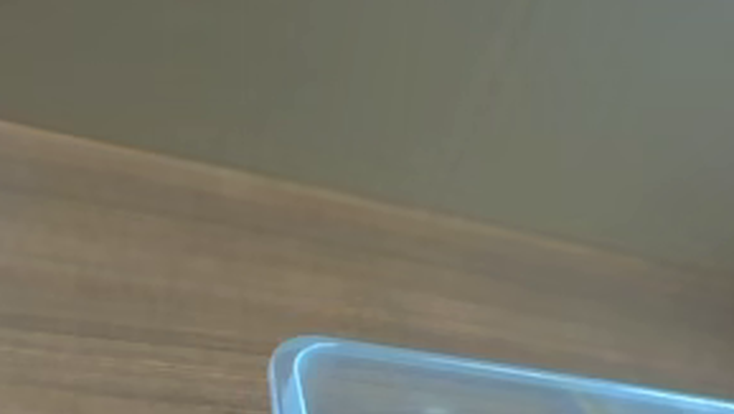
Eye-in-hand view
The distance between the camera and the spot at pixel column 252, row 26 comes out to 0.563 metres.
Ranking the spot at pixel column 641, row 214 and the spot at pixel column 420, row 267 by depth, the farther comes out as the spot at pixel column 641, row 214.
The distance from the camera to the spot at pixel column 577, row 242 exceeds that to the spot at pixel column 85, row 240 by 0.236 metres.
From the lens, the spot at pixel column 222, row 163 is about 0.608 metres away.
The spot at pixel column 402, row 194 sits 0.650 metres from the camera.
